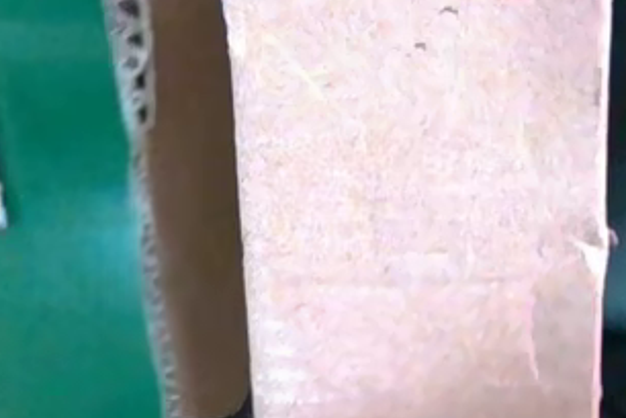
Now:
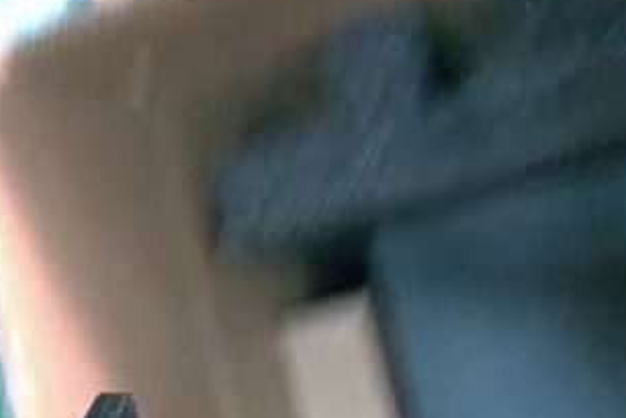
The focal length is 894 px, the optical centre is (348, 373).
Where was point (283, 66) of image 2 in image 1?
out of view
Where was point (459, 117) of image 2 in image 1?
out of view
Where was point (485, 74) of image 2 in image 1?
out of view
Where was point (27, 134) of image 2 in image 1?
out of view
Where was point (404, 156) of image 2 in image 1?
out of view
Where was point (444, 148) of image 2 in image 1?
out of view
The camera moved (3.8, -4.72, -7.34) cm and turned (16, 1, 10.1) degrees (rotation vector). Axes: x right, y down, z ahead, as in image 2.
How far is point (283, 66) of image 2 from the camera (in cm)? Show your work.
Same point in image 1: out of view, so can't triangulate
Depth ≈ 40.4 cm
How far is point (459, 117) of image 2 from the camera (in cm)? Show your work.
Same point in image 1: out of view, so can't triangulate
Depth ≈ 37.5 cm
